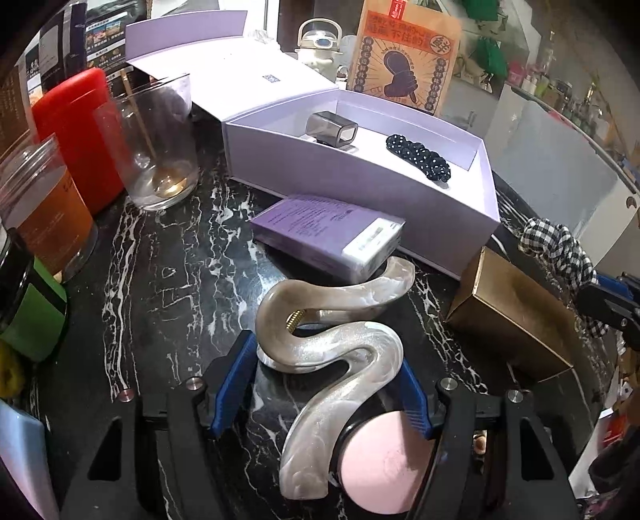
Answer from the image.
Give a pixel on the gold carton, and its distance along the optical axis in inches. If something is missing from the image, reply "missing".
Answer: x=508, y=312, 4.1 inches
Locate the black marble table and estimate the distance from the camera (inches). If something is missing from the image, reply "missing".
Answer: x=160, y=288, 5.4 inches
